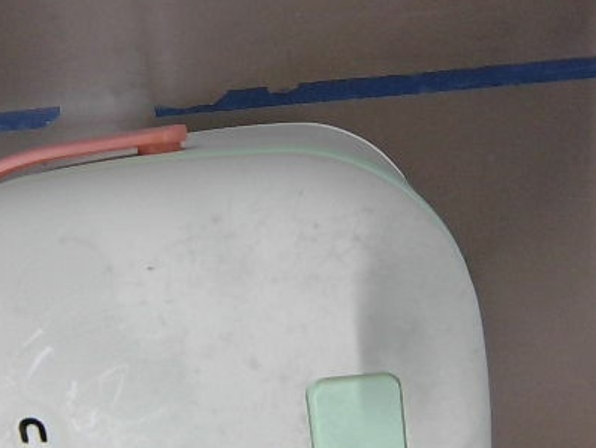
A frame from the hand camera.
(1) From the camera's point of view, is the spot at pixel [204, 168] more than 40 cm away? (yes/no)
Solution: no
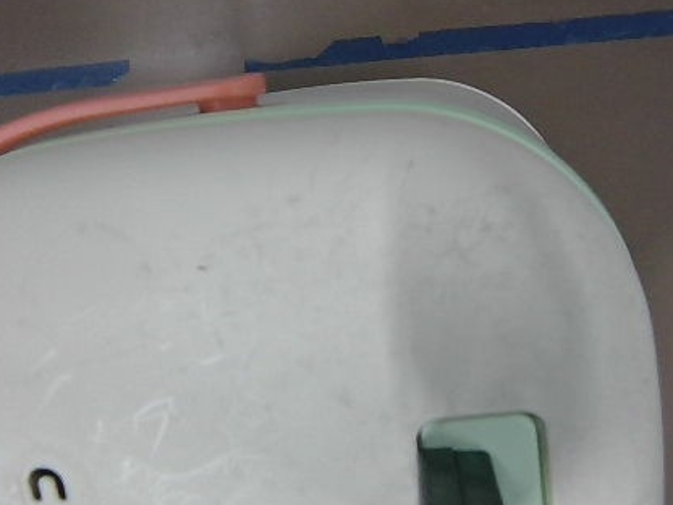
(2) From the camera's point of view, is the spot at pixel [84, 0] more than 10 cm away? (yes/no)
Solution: yes
